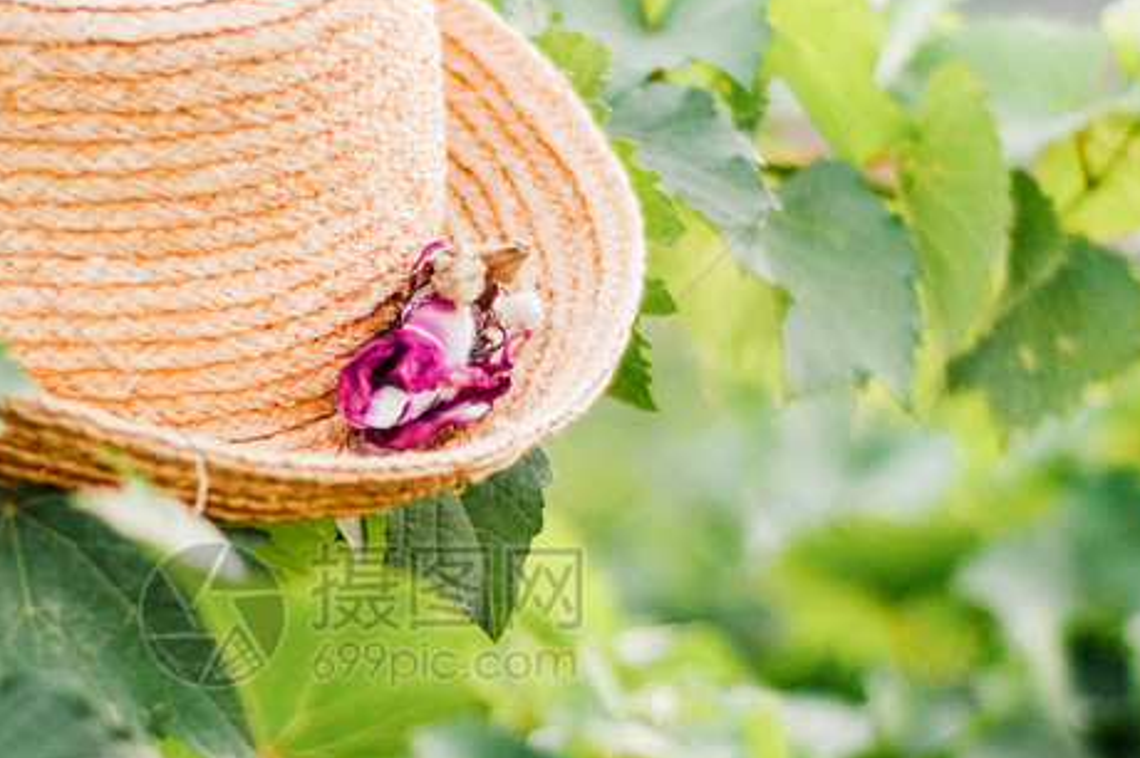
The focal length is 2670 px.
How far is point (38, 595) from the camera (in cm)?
56.1
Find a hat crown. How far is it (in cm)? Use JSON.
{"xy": [55, 65], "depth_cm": 59.1}
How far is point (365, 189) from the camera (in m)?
0.646
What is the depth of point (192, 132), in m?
0.608
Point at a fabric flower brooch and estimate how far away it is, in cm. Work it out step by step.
Location: (439, 348)
Edges: (365, 442), (521, 248)
Size in the image = sqrt((521 - 365)^2 + (442 - 248)^2) = 249 px
Actual size ≈ 6.0 cm
Depth = focal length * actual size / size in the image = 2670 * 6.0 / 249 = 64.3 cm
